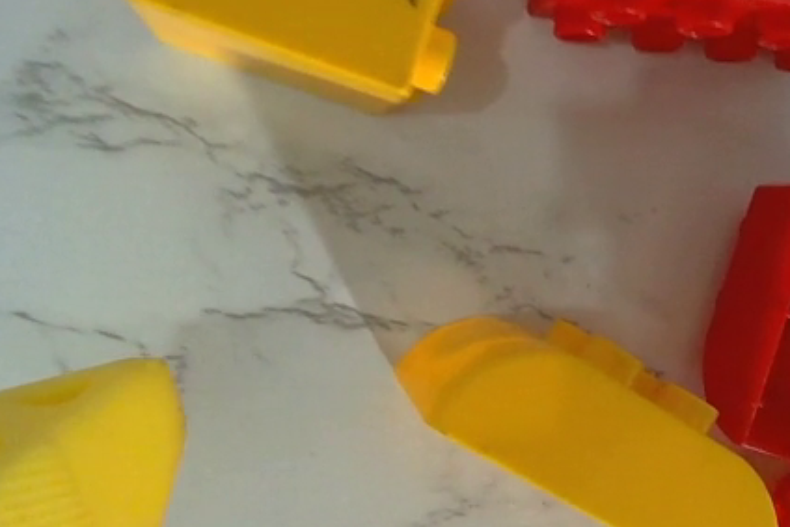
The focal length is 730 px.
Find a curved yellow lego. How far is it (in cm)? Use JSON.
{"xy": [591, 445], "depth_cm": 10.7}
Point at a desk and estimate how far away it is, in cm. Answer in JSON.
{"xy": [274, 235], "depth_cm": 12.4}
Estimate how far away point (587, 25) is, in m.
0.13
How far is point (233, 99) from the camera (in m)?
0.12
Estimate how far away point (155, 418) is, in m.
0.09
